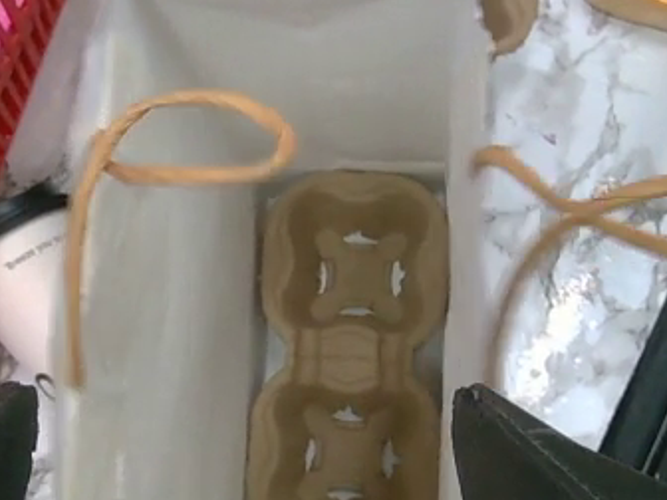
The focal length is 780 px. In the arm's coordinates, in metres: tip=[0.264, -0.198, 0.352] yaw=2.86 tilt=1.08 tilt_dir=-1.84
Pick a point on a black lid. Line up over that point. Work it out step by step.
Black lid: pixel (12, 213)
Going straight down, the gripper lands at: (276, 446)
Gap right in the image ≈ -0.140 m
Gap up in the image ≈ 0.121 m
Image right, in the arm's axes = (cos(yaw), sin(yaw)) = (cos(2.86), sin(2.86)) = (-0.961, 0.278)
Image up, in the arm's axes = (-sin(yaw), cos(yaw)) = (-0.278, -0.961)
Move = gap right × image right + gap up × image up = -0.140 × (-0.961, 0.278) + 0.121 × (-0.278, -0.961) = (0.101, -0.155) m
New position = tip + move = (0.264, -0.198) + (0.101, -0.155) = (0.365, -0.353) m
Length of the move = √(0.101² + (-0.155)²) = 0.185 m
Lined up already (within 0.02 m)? 0.185 ≥ 0.02, so no
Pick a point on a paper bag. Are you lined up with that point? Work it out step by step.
Paper bag: pixel (338, 24)
Going straight down, the gripper lands at: (276, 446)
Gap right in the image ≈ 0.030 m
Gap up in the image ≈ 0.173 m
Image right, in the arm's axes = (cos(yaw), sin(yaw)) = (cos(2.86), sin(2.86)) = (-0.961, 0.278)
Image up, in the arm's axes = (-sin(yaw), cos(yaw)) = (-0.278, -0.961)
Move = gap right × image right + gap up × image up = 0.030 × (-0.961, 0.278) + 0.173 × (-0.278, -0.961) = (-0.077, -0.158) m
New position = tip + move = (0.264, -0.198) + (-0.077, -0.158) = (0.187, -0.356) m
Length of the move = √((-0.077)² + (-0.158)²) = 0.176 m
Lined up (within 0.02 m)? 0.176 ≥ 0.02, so no
